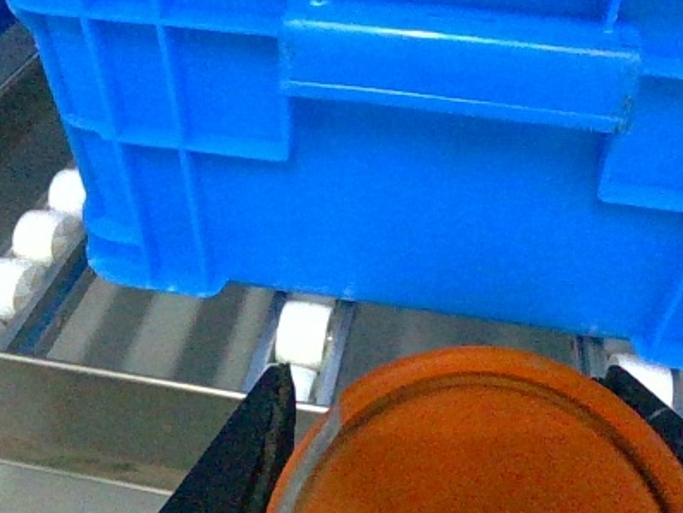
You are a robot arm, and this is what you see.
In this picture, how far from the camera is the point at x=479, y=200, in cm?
24.3 centimetres or so.
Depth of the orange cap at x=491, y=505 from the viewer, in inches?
The depth is 2.7 inches.
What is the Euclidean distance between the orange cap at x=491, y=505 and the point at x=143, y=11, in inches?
7.6 inches
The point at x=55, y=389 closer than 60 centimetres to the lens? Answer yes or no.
Yes.
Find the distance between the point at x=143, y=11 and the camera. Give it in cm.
The depth is 21.2 centimetres.
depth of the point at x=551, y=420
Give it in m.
Estimated at 0.072 metres.
